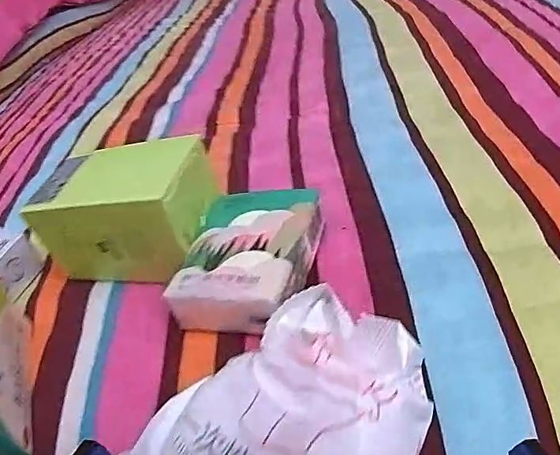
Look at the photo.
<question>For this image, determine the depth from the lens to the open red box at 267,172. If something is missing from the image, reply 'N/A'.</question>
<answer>N/A</answer>
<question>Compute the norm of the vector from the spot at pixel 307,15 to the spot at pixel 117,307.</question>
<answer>about 45.9 centimetres</answer>
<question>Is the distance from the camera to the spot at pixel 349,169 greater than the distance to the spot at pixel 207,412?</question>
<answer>yes</answer>
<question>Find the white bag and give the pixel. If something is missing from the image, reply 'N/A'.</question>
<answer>289,452</answer>
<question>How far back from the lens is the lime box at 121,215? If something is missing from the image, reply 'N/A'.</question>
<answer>about 21.0 centimetres</answer>
